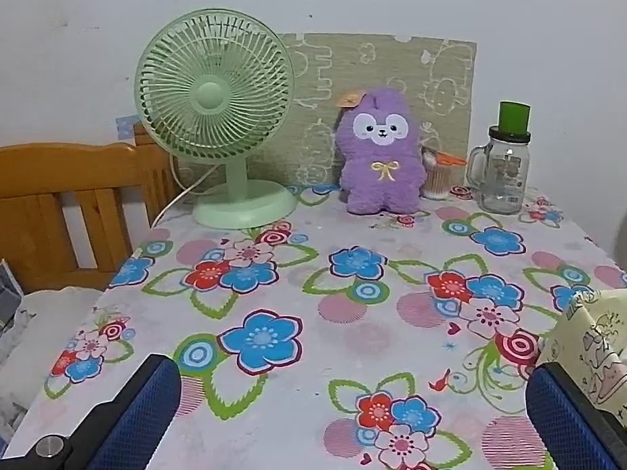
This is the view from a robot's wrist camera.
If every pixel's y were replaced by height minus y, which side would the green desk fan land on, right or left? Left.
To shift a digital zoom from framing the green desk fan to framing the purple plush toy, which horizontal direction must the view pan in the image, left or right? Right.
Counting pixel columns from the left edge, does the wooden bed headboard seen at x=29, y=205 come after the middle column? No.
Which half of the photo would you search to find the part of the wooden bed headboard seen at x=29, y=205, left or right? Left.
